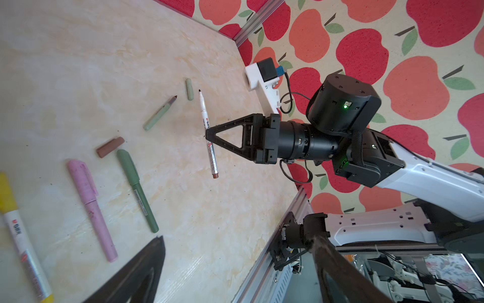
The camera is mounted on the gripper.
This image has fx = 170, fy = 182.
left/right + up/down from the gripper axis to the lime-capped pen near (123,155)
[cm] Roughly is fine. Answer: It's 18cm left and 4cm down.
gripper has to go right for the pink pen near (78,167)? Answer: No
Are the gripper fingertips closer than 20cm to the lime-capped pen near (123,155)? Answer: No
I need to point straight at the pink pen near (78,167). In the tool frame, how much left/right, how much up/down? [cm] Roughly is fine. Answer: Shift 21cm left and 4cm down.
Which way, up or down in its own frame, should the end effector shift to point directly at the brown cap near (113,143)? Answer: You'd move down.
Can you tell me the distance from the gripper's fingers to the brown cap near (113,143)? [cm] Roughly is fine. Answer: That's about 27cm.
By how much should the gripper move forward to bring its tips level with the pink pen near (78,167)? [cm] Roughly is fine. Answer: 13cm forward.
